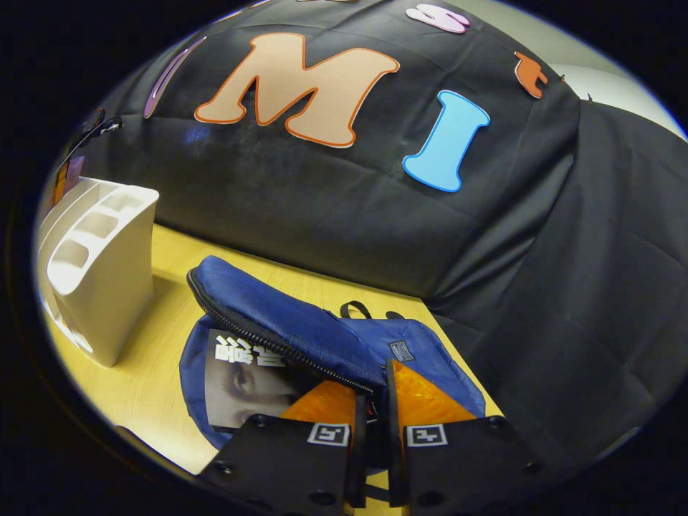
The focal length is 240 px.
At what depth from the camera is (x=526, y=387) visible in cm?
52.8

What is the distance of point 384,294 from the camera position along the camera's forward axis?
25.12 inches

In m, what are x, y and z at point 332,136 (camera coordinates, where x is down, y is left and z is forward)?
(-0.300, 0.035, 0.442)

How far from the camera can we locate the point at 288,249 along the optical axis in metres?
0.571

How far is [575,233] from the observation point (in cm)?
50.5

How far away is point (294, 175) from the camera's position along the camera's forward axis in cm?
48.2

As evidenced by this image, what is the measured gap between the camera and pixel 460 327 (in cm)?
73.4

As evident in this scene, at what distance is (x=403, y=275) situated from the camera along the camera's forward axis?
63.4 cm

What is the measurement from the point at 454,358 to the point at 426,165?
0.519 metres

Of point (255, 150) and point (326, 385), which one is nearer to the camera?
point (326, 385)

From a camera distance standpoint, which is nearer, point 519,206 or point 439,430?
point 439,430

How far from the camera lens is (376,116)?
0.424m

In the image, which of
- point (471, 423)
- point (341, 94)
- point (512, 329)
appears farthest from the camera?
point (512, 329)

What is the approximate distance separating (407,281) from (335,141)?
46.5 centimetres

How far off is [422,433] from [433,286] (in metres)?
0.656

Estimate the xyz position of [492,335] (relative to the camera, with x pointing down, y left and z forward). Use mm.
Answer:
(353, -582, 732)

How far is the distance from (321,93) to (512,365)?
1.143 m

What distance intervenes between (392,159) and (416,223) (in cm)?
19.4

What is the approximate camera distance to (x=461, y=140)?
462 mm

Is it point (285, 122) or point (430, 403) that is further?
point (285, 122)

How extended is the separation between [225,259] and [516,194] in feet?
2.794

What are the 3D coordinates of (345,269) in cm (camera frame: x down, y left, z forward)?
(3.6, -0.2, 61.4)

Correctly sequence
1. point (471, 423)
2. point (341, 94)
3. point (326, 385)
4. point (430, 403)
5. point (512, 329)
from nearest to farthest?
point (471, 423) → point (430, 403) → point (326, 385) → point (341, 94) → point (512, 329)
